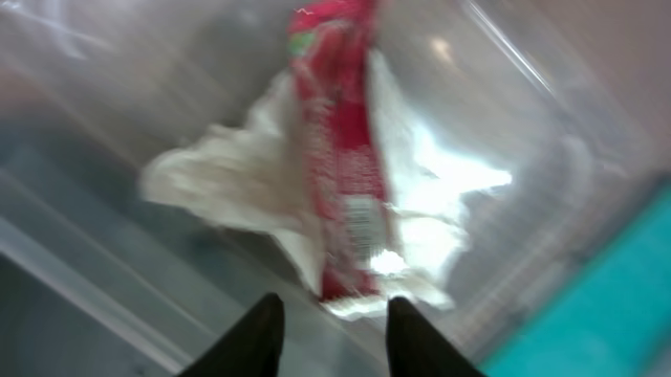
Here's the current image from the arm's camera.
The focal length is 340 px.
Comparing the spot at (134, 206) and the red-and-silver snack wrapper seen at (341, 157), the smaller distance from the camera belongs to the red-and-silver snack wrapper seen at (341, 157).
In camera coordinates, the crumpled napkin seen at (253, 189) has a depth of 137 millimetres.
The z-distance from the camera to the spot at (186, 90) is 175 millimetres.
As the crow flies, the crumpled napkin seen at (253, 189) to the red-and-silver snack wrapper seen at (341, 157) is 38 millimetres.
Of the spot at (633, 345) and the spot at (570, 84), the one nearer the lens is the spot at (570, 84).
